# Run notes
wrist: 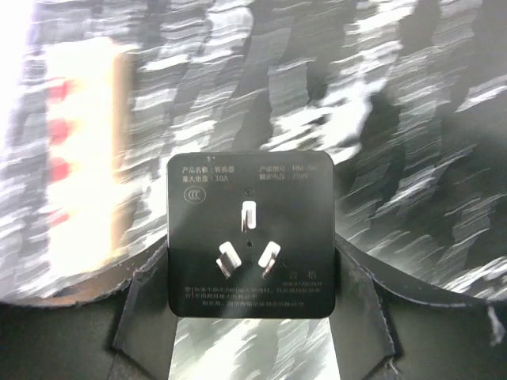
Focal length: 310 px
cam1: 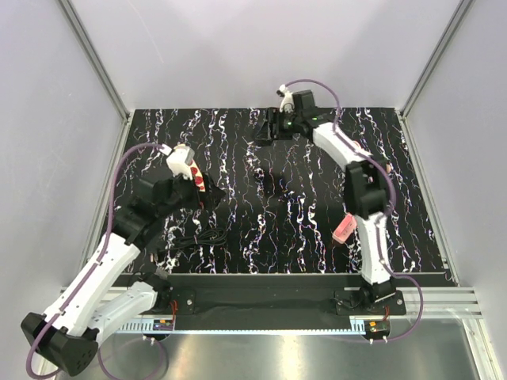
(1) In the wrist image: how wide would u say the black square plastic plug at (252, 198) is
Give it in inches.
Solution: It's about 2.4 inches across.
